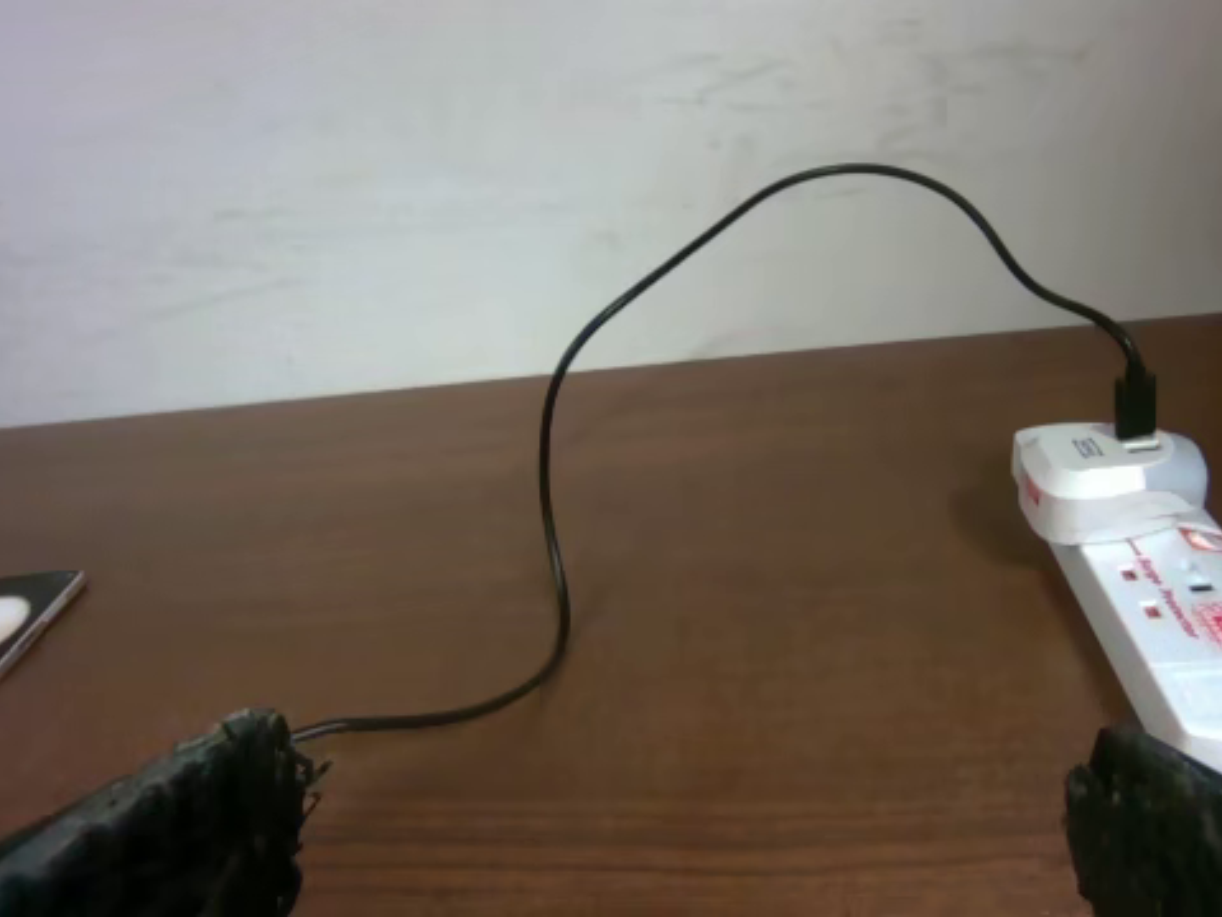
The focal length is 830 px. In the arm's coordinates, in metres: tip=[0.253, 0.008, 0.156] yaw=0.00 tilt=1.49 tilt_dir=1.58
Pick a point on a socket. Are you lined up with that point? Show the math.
Socket: pixel (1185, 599)
Where the gripper would land if lowered vertically: below the image
Gap right in the image ≈ 0.169 m
Gap up in the image ≈ 0.183 m
Image right, in the arm's axes = (cos(yaw), sin(yaw)) = (cos(0.00), sin(0.00)) = (1.000, 0.000)
Image up, in the arm's axes = (-sin(yaw), cos(yaw)) = (0.000, 1.000)
Move = gap right · image right + gap up · image up = 0.169 · (1.000, 0.000) + 0.183 · (0.000, 1.000) = (0.169, 0.183) m
Goal = tip + move = (0.253, 0.008) + (0.169, 0.183) = (0.422, 0.191) m
Length of the move = √(0.169² + 0.183²) = 0.249 m
Lined up (within 0.02 m)? 0.249 ≥ 0.02, so no
